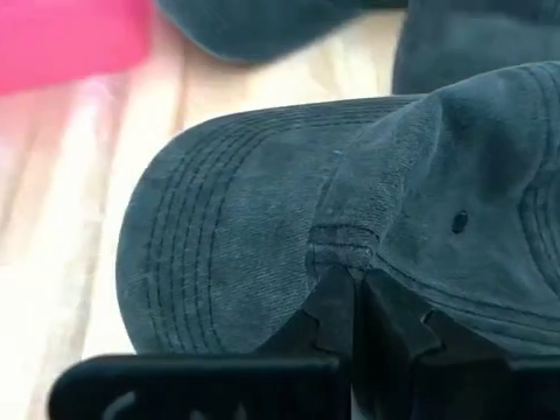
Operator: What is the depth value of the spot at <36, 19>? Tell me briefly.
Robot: About 26.3 cm from the camera.
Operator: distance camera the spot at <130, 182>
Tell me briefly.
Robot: About 26.2 cm.
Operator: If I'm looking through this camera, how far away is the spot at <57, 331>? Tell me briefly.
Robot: Roughly 22.6 cm.
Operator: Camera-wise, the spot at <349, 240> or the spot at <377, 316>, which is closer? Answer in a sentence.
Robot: The spot at <377, 316> is closer to the camera.
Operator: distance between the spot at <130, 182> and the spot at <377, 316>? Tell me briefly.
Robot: roughly 22.4 cm
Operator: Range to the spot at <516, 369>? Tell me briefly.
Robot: Maybe 3.3 cm.
